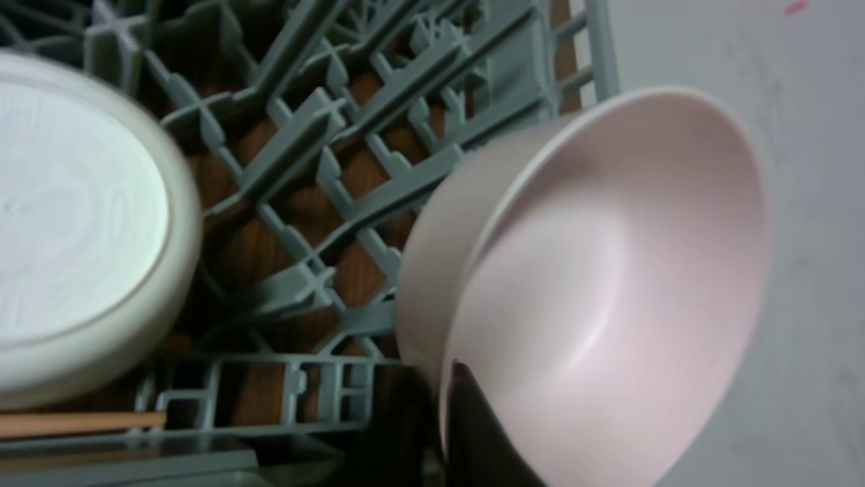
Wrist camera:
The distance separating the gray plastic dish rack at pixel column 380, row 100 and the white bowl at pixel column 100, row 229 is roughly one hundred fifty-nine millimetres.
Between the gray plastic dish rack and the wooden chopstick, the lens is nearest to the wooden chopstick.
